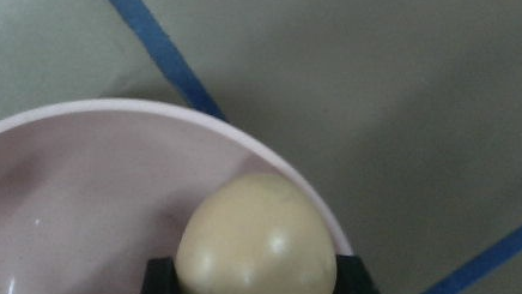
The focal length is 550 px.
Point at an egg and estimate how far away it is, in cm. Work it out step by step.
Location: (255, 264)
Edge pixels: (180, 282), (335, 270)
Size in the image = sqrt((335 - 180)^2 + (282 - 270)^2) = 155 px
Real size ≈ 4.2 cm
Distance from the camera = focal length * real size / size in the image = 550 * 4.2 / 155 = 14.9 cm
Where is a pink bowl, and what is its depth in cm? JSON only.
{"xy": [18, 244], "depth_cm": 22.1}
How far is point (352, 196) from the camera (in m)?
0.239
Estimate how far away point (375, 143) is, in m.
0.236
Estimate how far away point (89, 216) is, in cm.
22.4
